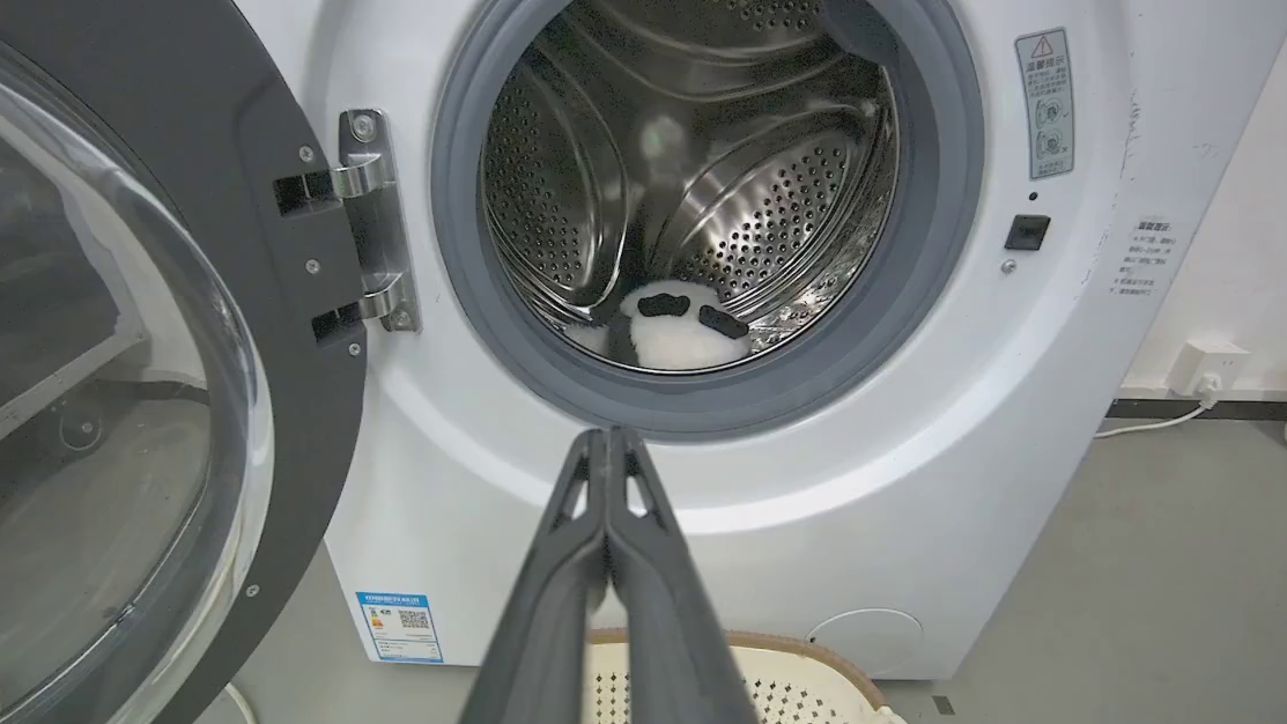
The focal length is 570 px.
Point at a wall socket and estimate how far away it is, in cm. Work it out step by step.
Pixel: (1207, 356)
Edges: (1191, 397), (1220, 341)
Span in the image = √((1220 - 1191)² + (397 - 341)²) = 63 px
Real span ≈ 10.3 cm
Depth = focal length × real span / span in the image = 570 × 10.3 / 63 = 93.2 cm
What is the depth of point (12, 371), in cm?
21.9
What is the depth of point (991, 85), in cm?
30.9
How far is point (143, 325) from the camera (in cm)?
24.0
